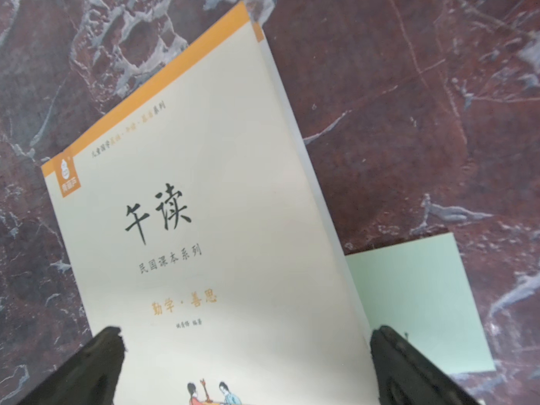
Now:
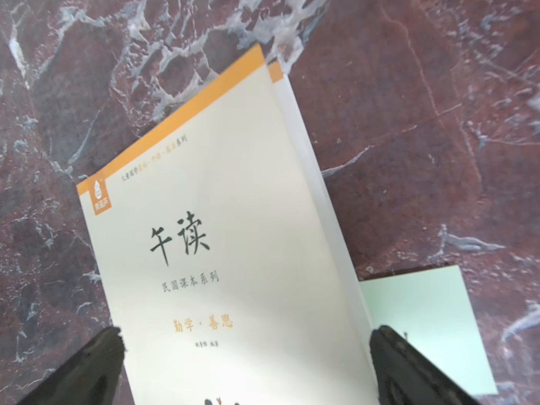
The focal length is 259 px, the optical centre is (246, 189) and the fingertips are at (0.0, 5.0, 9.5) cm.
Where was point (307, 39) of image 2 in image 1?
out of view
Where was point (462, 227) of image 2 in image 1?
[446, 196]
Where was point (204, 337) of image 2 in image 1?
[185, 317]
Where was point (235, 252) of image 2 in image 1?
[219, 226]
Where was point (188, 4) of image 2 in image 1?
out of view
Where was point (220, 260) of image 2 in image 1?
[203, 233]
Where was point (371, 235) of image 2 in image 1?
[350, 209]
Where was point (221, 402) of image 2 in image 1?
[205, 383]
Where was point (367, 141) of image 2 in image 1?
[344, 105]
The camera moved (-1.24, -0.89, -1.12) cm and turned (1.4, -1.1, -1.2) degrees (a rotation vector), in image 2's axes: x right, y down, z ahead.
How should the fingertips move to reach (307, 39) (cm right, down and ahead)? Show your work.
In image 1: out of view, so can't triangulate
Depth: about 13.3 cm
Right of the camera: about 3.1 cm
Down from the camera: about -7.2 cm
From the fingertips = (right, down, depth) - fingertips = (3.1, -7.2, 13.3) - (0.0, 5.0, 9.5) = (3.1, -12.2, 3.8) cm
Would the fingertips close on that exact spot? no
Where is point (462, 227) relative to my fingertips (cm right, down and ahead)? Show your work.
In image 1: (446, 196)
Lens distortion: small
Corrected for the turn = (446, 196) rotated by (-1.4, 1.1, 1.2) degrees = (454, 207)
Parallax in y = 207 - 227 = -20 px
Pixels from centre = 207 - 189 = 18 px
Depth = (focal length * move down - pixels from centre * move ahead) / parallax = (259 * (-0.89) - 18 * (-1.12)) / (-20) = (-230.51 - (-20.16)) / (-20) = -210.35 / (-20) = 10.5 cm
Right of the camera: about 8.8 cm
Down from the camera: about 1.4 cm
From the fingertips = (right, down, depth) - fingertips = (8.8, 1.4, 10.5) - (0.0, 5.0, 9.5) = (8.8, -3.6, 1.0) cm
Would the fingertips close on that exact spot? no
